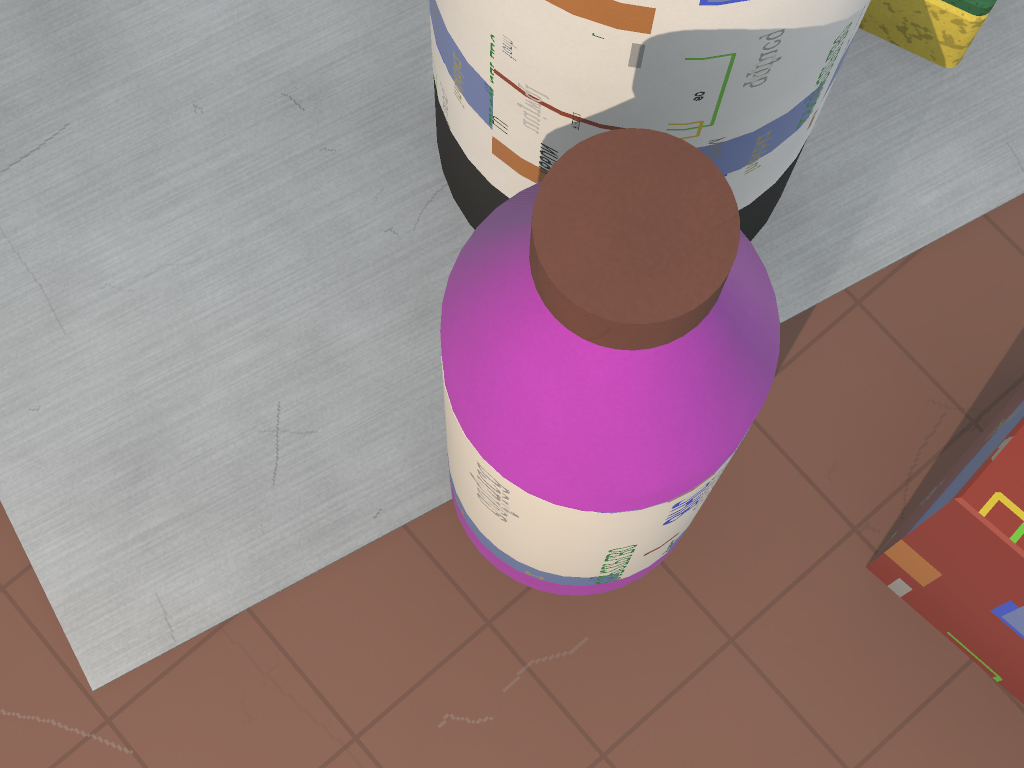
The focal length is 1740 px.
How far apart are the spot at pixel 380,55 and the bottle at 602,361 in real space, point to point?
~19.0 cm
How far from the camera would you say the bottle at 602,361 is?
The bottle at 602,361 sits about 26.6 cm away.
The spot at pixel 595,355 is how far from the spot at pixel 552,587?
The distance is about 13.4 cm.
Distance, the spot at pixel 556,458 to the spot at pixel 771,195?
That's roughly 13.2 cm.
